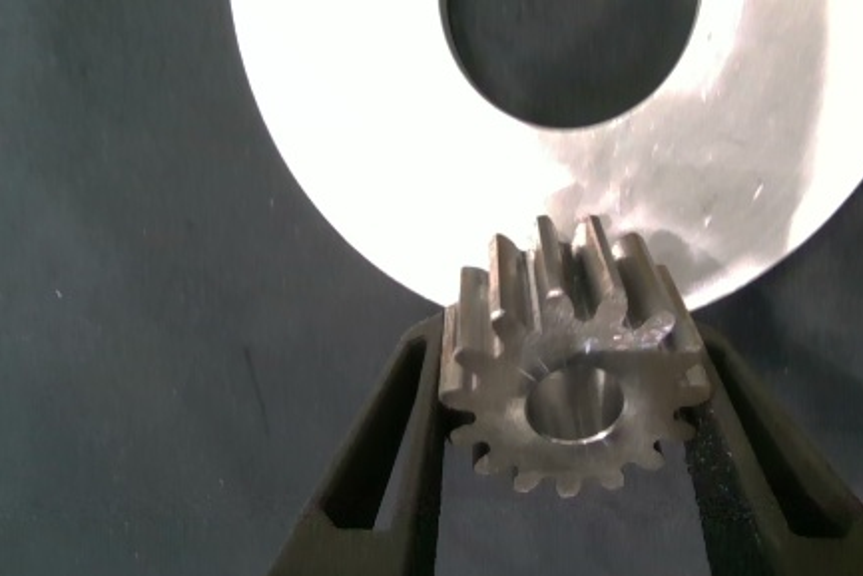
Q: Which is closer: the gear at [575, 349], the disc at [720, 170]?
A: gear
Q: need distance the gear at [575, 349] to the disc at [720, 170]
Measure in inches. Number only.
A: 2.6
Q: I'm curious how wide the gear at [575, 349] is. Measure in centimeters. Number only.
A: 3.9
